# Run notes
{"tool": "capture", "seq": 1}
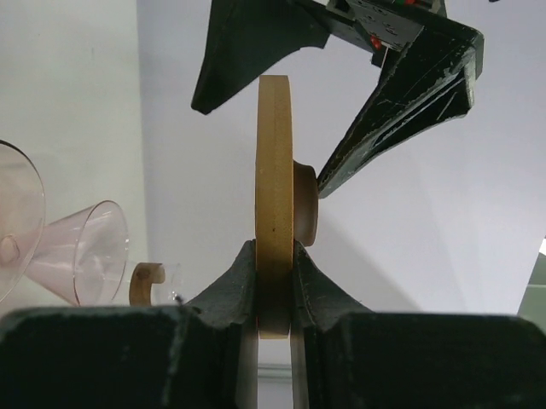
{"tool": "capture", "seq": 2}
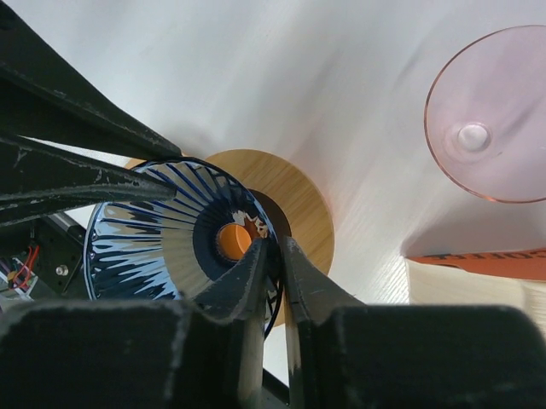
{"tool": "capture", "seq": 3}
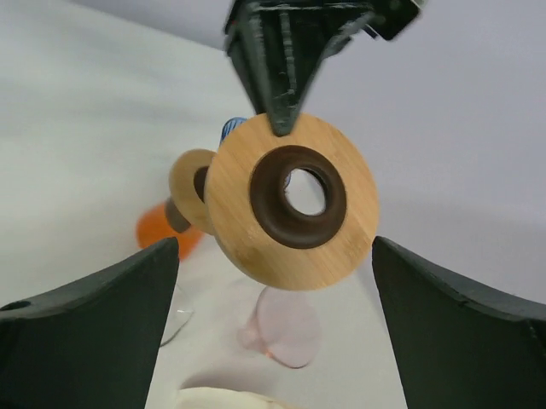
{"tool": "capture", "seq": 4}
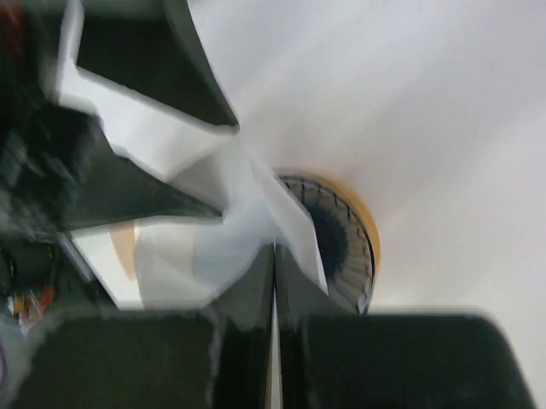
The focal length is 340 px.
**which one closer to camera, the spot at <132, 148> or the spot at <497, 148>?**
Looks like the spot at <497, 148>.

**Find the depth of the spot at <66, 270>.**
17.4 in or so.

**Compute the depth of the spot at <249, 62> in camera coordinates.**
About 16.0 in from the camera.

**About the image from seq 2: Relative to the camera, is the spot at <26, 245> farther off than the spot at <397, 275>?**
Yes.

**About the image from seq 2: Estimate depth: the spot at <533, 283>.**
Maybe 8.1 in.

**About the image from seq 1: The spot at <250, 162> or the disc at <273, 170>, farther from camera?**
The farther one is the spot at <250, 162>.

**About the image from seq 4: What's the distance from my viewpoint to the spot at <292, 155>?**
That's 15.5 in.

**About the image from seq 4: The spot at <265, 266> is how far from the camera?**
4.2 in from the camera.

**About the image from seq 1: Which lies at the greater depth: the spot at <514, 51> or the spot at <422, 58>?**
The spot at <514, 51> is further.

